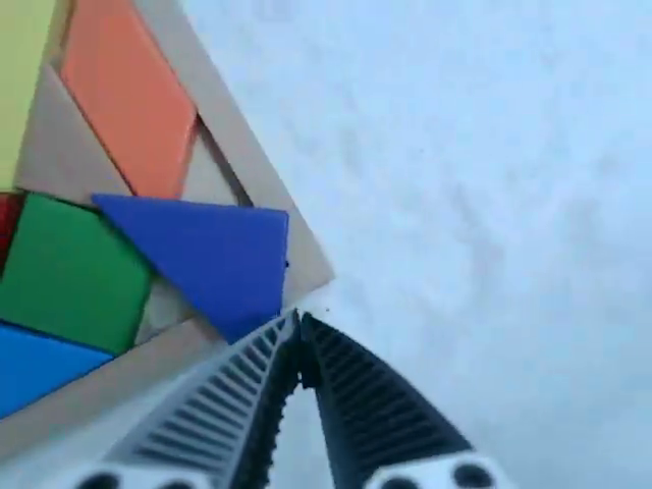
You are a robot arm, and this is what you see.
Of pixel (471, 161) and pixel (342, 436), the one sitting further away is pixel (471, 161).
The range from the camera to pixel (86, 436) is 13.7cm.
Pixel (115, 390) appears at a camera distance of 12.9cm.
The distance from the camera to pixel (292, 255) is 12.8cm.
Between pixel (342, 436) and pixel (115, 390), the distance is 7.5cm.
